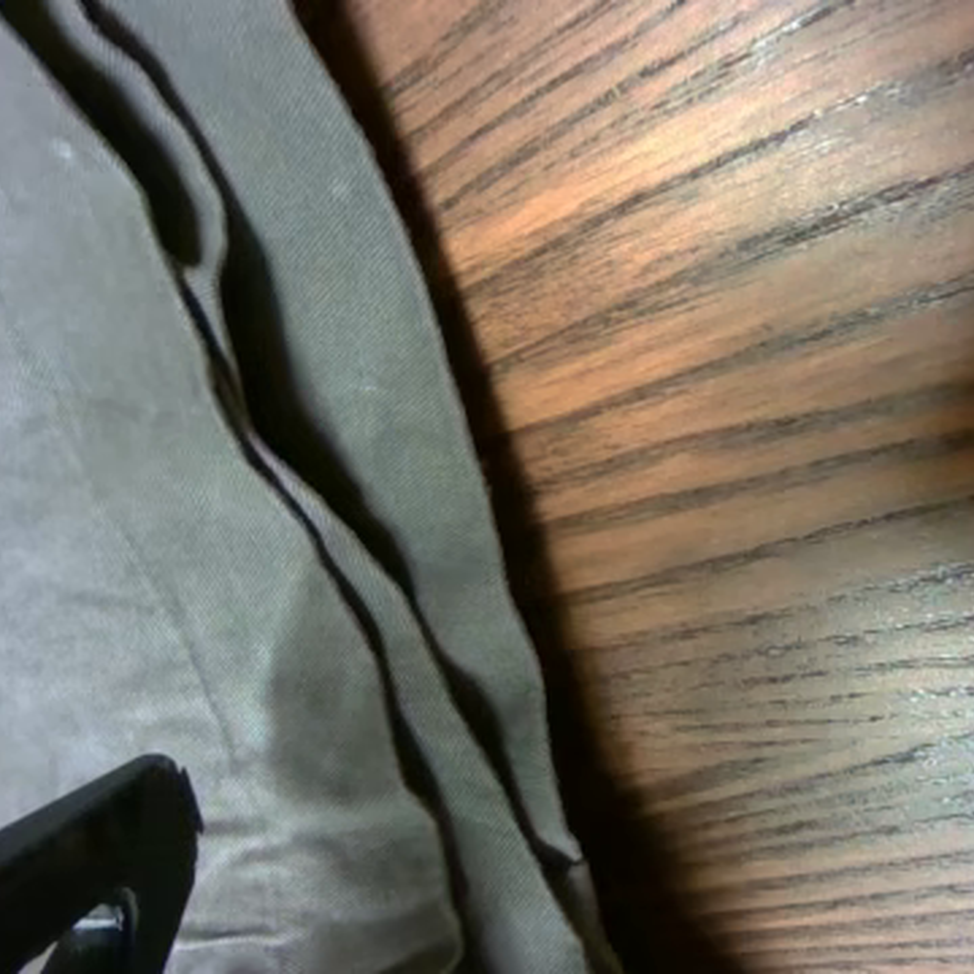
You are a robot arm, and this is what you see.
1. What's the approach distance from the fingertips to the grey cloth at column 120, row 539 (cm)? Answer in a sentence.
It's 4.3 cm.
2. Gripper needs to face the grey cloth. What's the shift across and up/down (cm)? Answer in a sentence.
I'd say 7.3 cm to the left and 0.9 cm up.
